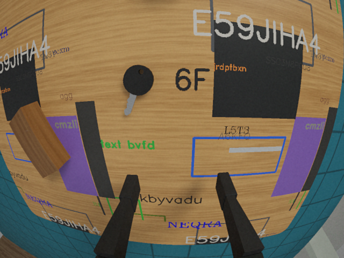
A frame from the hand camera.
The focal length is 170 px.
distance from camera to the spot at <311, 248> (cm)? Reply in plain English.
The camera's distance to the spot at <311, 248> comes out to 97.3 centimetres.
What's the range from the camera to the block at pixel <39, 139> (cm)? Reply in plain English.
Along the camera's viewing axis, the block at pixel <39, 139> is 12.2 centimetres out.
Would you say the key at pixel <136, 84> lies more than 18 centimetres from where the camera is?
No
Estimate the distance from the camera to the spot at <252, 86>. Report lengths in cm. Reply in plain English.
Along the camera's viewing axis, the spot at <252, 86> is 12.0 centimetres out.
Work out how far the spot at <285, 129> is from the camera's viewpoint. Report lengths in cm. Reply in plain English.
The camera sees the spot at <285, 129> at a depth of 13.1 centimetres.
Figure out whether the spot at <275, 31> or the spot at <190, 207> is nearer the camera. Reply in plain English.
Of the spot at <190, 207> and the spot at <275, 31>, nearest the camera position is the spot at <275, 31>.
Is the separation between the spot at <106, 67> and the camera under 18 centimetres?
Yes
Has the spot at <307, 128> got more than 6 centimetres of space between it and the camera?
Yes
